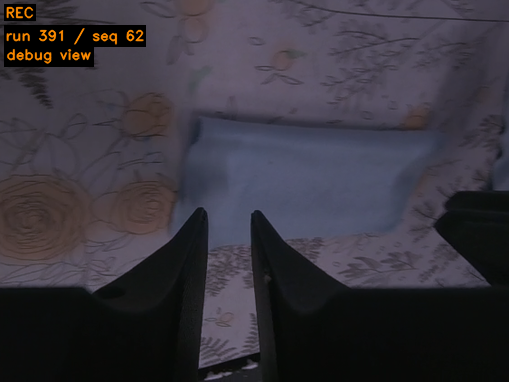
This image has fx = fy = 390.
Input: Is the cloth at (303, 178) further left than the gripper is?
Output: no
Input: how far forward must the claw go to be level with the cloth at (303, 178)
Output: approx. 0.035 meters
